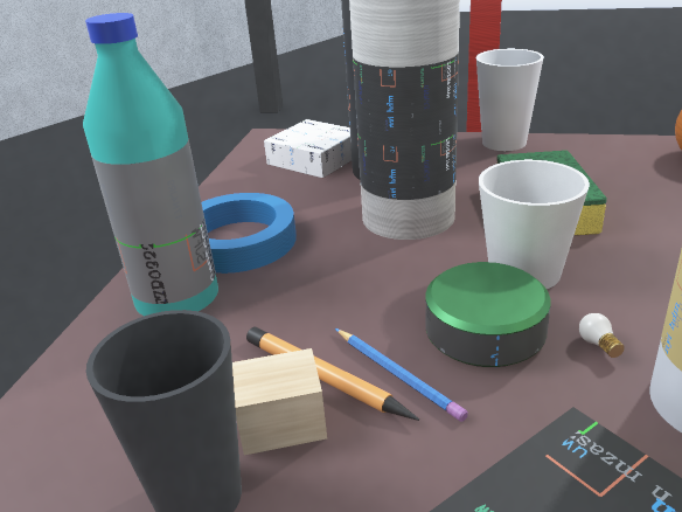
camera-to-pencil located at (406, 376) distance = 42 cm
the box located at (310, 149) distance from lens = 71 cm
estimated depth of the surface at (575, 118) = 272 cm
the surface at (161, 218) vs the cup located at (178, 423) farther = the surface at (161, 218)
